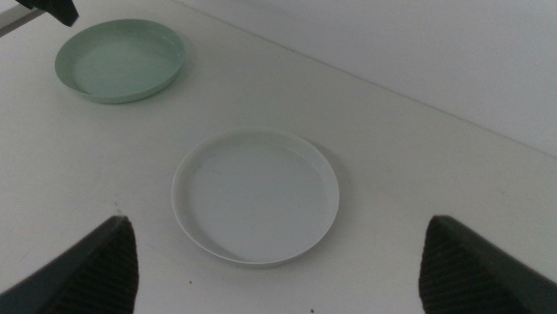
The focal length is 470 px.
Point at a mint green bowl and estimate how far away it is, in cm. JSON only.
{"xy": [121, 59], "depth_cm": 70.0}
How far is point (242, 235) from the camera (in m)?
0.511
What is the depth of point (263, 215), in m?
0.529
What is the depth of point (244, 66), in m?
0.700
